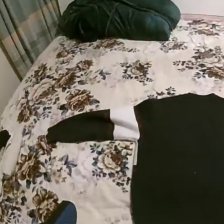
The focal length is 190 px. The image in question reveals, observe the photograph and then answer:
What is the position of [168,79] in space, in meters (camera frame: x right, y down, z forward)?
(0.309, -0.187, 1.033)

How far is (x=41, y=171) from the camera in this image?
2.742 feet

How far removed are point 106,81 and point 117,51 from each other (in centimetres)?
32.2

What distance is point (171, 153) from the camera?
0.726 m

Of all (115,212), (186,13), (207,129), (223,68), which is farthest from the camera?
(186,13)

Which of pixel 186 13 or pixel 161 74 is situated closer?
pixel 161 74

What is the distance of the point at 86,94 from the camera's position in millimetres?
1093

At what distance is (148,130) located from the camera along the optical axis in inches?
32.49

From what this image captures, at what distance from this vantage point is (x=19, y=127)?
1.063 metres

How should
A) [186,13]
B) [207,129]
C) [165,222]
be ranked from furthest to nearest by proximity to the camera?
[186,13] → [207,129] → [165,222]

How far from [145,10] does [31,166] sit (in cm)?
133.1

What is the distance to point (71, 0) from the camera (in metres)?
1.853

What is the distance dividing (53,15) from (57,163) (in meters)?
1.765

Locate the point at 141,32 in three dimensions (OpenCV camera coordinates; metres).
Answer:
(0.188, -0.598, 1.350)

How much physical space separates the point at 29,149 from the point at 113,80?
597 mm

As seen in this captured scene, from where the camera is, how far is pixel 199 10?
161.8 cm

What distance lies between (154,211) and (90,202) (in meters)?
0.257

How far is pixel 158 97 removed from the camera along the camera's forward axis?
37.74 inches

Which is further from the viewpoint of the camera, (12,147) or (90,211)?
(12,147)

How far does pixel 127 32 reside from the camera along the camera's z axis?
1.379 metres

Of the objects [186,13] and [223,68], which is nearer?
[223,68]

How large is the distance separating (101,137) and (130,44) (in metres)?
0.804

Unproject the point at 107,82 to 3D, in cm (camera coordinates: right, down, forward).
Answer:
(-2.8, -17.1, 111.8)
